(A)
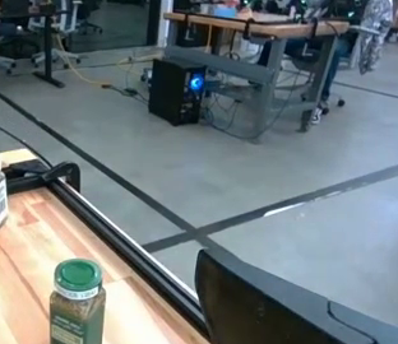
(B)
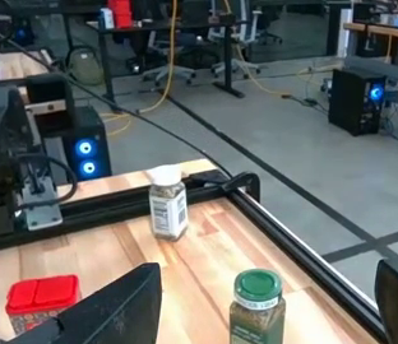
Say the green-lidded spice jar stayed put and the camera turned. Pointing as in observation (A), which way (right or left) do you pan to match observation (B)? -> Left
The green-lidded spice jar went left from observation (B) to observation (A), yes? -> Yes
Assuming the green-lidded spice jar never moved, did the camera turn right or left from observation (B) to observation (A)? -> Right
